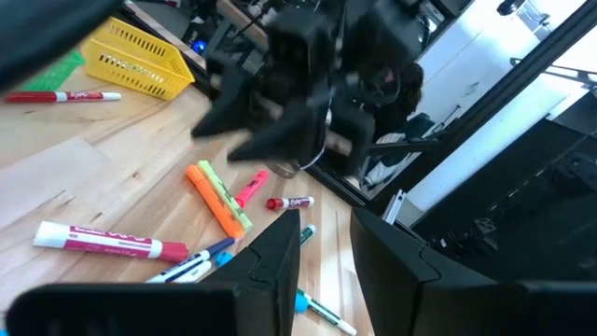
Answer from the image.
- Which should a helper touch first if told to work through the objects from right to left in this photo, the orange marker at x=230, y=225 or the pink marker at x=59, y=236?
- the orange marker
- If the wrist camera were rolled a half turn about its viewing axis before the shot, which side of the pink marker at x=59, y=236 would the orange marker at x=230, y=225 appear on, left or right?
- left
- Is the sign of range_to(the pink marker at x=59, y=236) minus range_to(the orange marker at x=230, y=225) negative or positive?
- negative
